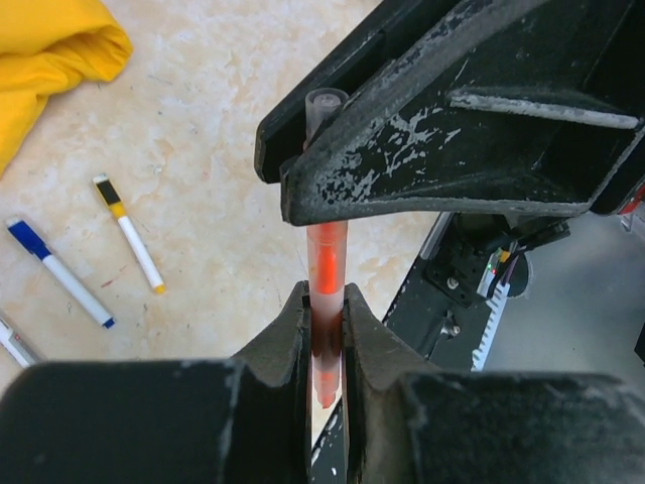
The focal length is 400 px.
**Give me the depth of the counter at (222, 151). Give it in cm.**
39.8 cm.

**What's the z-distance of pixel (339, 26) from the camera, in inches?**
20.9 in.

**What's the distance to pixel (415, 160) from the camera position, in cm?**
7.8 cm.

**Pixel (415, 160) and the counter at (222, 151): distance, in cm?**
35.2 cm.

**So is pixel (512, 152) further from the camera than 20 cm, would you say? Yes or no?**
No.

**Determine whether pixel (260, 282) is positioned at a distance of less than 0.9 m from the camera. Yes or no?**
Yes.

